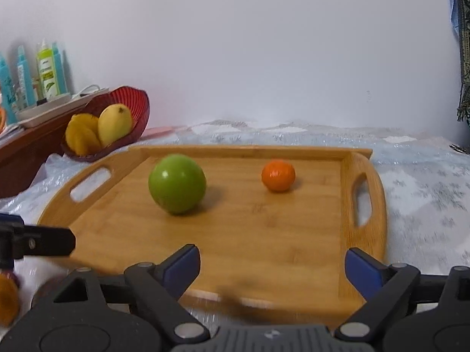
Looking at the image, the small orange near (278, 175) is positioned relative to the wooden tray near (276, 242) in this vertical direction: up.
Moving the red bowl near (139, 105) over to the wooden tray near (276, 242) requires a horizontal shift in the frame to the right.
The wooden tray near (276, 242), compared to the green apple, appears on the right side in the image.
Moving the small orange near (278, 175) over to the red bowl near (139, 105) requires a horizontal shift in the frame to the left.
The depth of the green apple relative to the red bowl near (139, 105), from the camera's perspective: closer.
